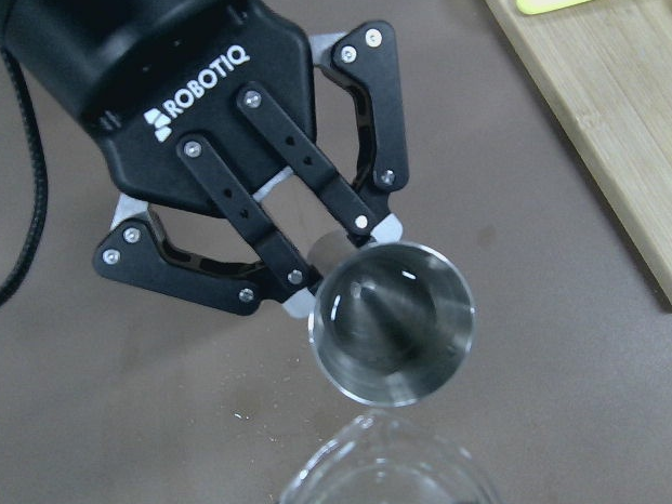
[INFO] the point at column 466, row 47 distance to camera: 0.379 m.
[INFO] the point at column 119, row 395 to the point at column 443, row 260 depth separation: 0.217 m.
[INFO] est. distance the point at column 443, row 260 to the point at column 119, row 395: 0.298 m.
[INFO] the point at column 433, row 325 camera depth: 0.149 m.
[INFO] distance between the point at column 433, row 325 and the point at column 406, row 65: 0.283 m.
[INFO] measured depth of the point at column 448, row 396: 0.335 m.
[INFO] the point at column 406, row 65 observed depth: 0.379 m.
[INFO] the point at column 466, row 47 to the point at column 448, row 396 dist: 0.257 m.
